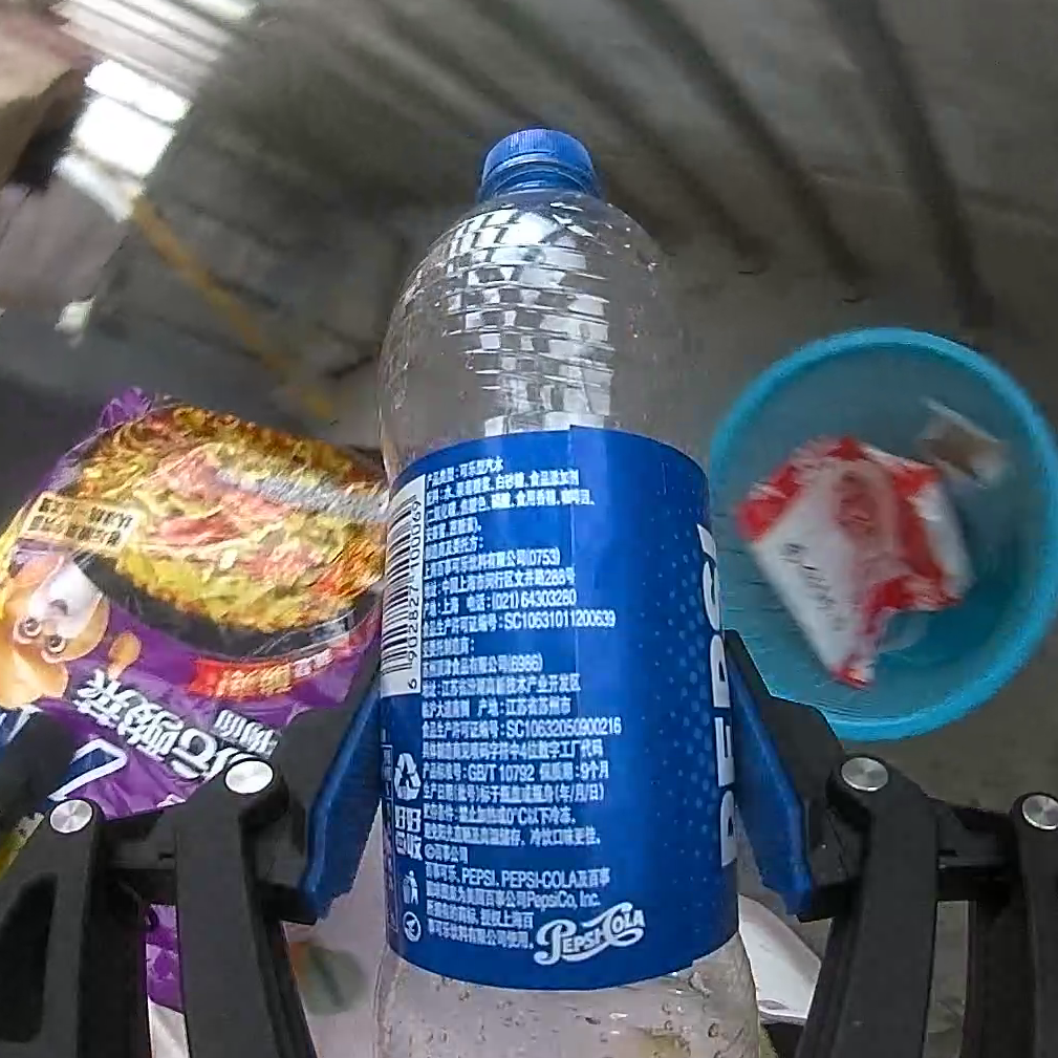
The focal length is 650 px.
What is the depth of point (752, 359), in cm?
69.2
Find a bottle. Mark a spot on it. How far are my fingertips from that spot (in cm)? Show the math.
Where the fingertips would meet: pixel (557, 671), depth: about 12.9 cm
Bottle: pixel (547, 640), depth: about 8.6 cm
Forward = object depth - fingertip depth = 8.6 - 12.9 = -4.3 cm
Right of the fingertips: about -0.2 cm
Down from the fingertips: about -1.7 cm
Straight-line distance = sqrt(forward^2 + right^2 + down^2) = sqrt((-4.3)^2 + (-0.2)^2 + (-1.7)^2) = 4.6 cm
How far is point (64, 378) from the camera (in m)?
0.89
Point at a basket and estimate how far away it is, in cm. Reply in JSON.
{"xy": [1021, 472], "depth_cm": 30.7}
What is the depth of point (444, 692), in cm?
8.8
